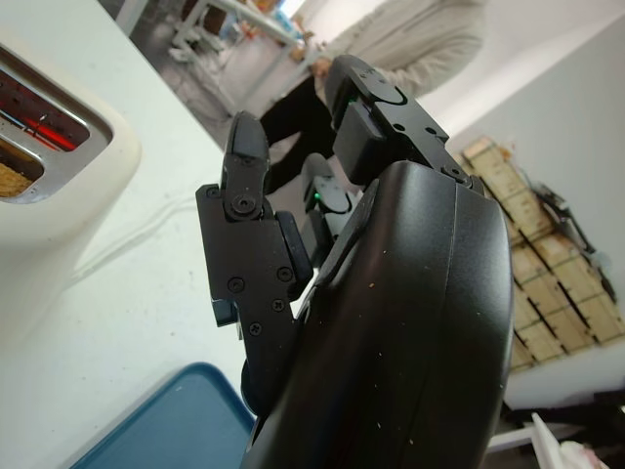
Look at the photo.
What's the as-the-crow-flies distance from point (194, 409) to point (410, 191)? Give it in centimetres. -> 29.9 cm
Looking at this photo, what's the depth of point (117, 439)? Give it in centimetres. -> 21.9 cm
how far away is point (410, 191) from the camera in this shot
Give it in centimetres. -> 6.8 cm
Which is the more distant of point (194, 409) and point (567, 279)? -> Point (567, 279)
